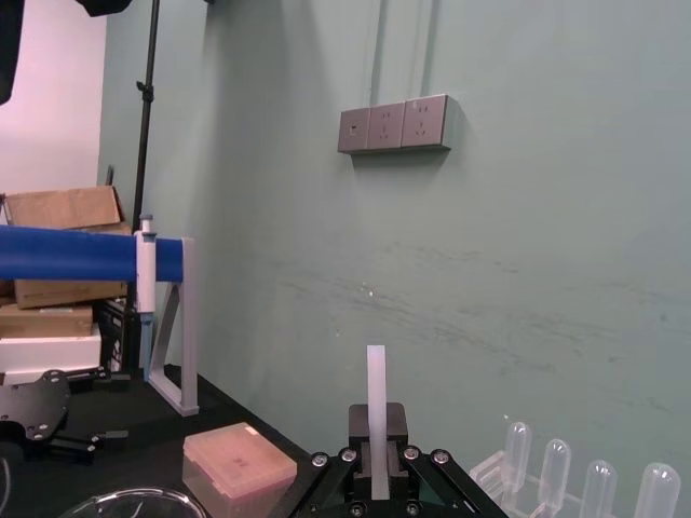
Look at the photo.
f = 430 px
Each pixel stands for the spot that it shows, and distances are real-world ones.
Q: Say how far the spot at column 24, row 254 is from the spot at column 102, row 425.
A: 26 centimeters.
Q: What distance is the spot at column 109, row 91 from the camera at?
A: 225 centimeters.
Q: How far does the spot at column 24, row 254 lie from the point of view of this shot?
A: 54 centimeters.
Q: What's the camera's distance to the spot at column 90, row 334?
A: 163 centimeters.
